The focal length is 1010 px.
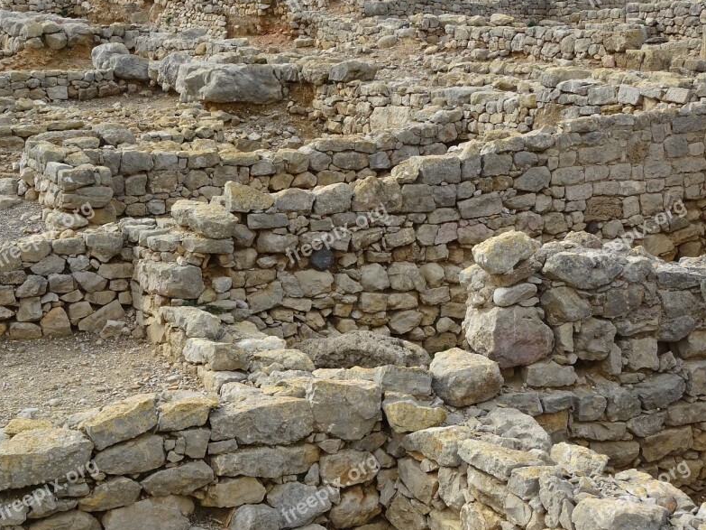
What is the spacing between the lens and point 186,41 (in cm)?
1792

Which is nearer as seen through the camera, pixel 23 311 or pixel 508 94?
pixel 23 311

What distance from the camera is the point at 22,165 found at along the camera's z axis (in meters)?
11.2

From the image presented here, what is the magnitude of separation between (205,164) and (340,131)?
4.07 m

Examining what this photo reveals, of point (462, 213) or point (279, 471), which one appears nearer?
point (279, 471)

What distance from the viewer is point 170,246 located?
8.20 m

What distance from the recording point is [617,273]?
7.57m

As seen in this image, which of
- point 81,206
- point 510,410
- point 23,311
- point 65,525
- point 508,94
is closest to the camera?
point 65,525

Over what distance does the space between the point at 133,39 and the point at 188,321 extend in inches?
516

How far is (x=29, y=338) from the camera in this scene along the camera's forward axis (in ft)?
26.4

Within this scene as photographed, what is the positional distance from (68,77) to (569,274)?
10636 millimetres

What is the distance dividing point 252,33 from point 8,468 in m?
17.6

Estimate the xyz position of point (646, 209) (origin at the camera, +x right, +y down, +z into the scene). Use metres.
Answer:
(3.27, -0.61, 11.23)

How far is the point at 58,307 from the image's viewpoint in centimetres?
817

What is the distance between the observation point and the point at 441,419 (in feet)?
20.5

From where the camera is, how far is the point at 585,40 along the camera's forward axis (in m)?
16.0

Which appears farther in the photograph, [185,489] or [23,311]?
[23,311]

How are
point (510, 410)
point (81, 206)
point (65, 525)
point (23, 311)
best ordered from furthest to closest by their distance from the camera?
point (81, 206) > point (23, 311) > point (510, 410) > point (65, 525)

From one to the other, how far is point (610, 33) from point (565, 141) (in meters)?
5.90

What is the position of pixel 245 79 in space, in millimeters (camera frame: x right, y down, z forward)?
(-1529, -2646, 14328)

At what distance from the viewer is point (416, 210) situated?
379 inches

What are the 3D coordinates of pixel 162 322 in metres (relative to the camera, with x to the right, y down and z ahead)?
(-1.49, 0.45, 7.90)

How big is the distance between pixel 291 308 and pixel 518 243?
2.41 metres
